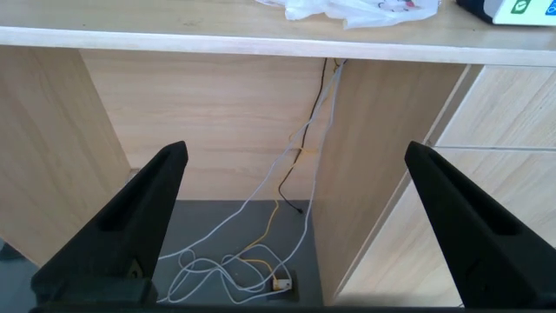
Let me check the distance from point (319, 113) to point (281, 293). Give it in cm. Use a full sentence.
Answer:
From point (319, 113) to point (281, 293) it is 69.2 cm.
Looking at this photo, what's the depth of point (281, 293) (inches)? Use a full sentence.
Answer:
Point (281, 293) appears at a camera distance of 43.5 in.
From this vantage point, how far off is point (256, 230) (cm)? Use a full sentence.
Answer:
From where the picture was taken, point (256, 230) is about 125.8 cm away.
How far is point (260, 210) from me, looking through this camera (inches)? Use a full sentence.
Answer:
Looking through the camera, point (260, 210) is about 51.9 in away.
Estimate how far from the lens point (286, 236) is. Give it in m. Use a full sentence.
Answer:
The z-distance from the camera to point (286, 236) is 1.245 m.
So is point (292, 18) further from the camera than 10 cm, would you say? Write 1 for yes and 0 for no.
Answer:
1
